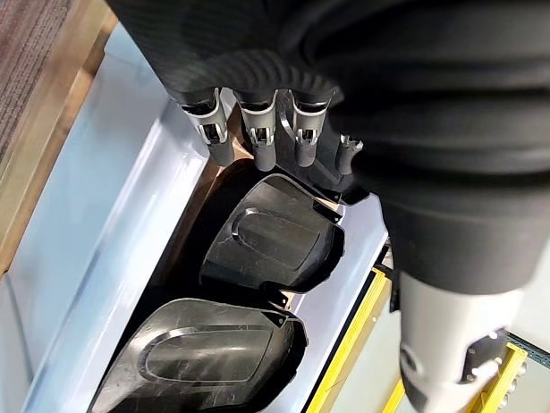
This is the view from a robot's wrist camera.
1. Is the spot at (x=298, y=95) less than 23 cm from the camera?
yes
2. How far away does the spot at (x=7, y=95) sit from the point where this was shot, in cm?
Approximately 49.1 cm.
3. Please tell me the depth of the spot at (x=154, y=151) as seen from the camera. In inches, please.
Around 6.3 in.
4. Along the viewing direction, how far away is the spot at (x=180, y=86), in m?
0.103 m.
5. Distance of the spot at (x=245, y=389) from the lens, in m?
Approximately 0.370 m.
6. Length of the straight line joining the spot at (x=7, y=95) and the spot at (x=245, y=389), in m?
Close to 0.614 m.
